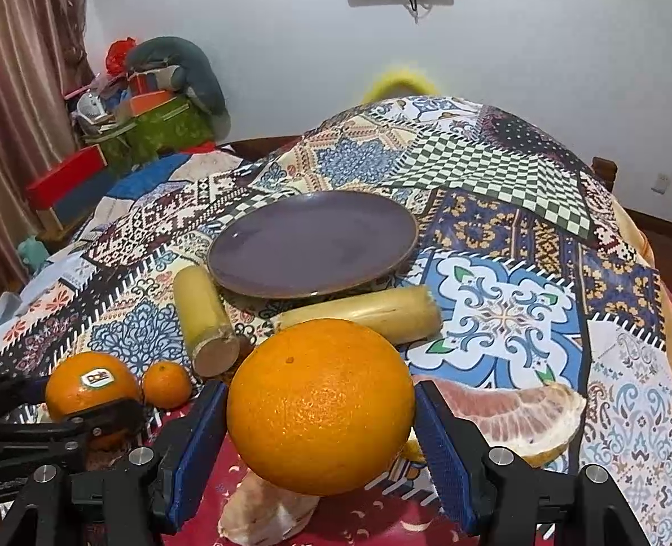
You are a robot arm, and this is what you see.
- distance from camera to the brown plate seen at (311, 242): 331 mm
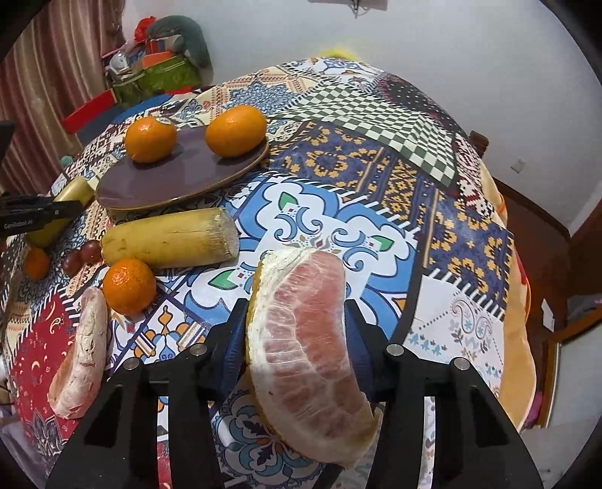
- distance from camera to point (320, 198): 170 mm
